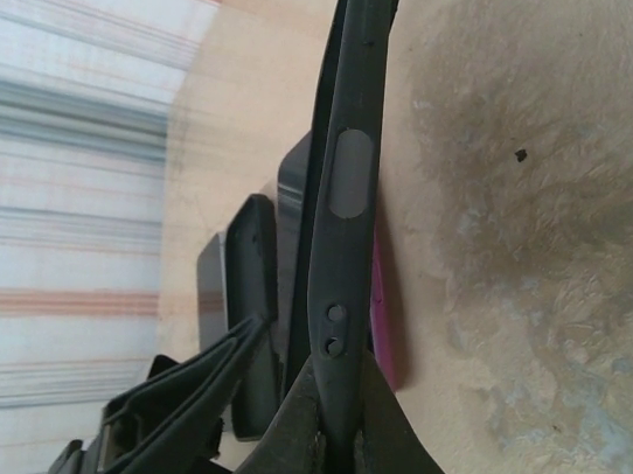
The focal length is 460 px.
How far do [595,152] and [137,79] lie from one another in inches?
23.60

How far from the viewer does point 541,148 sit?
0.135 meters

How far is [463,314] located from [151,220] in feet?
1.963

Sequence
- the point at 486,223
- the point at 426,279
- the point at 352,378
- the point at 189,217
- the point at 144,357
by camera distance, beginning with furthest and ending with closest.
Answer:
the point at 144,357, the point at 189,217, the point at 426,279, the point at 486,223, the point at 352,378

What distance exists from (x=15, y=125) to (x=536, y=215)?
68.1 centimetres

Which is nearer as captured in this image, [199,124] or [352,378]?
[352,378]

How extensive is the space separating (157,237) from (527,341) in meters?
0.615

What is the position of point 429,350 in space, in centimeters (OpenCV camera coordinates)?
(4.1, 4.2, 16.9)

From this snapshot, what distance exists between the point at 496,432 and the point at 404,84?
0.139 metres

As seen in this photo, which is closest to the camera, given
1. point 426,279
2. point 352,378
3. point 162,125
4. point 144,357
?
point 352,378

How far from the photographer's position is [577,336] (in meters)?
0.121

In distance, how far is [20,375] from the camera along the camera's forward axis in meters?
0.556

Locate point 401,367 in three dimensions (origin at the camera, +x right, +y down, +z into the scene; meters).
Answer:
(0.033, 0.051, 0.181)

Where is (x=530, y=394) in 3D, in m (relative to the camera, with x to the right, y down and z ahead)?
(0.062, 0.045, 0.131)

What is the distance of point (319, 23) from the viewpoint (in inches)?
10.79

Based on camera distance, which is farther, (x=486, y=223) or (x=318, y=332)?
(x=486, y=223)

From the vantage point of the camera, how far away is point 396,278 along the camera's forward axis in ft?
0.620

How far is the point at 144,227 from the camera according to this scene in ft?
2.196

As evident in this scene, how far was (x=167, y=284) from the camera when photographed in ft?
1.814

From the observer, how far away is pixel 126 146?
68.1 centimetres

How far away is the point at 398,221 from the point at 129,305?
53.6 centimetres

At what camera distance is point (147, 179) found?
0.689 meters

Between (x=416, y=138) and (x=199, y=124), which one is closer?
(x=416, y=138)
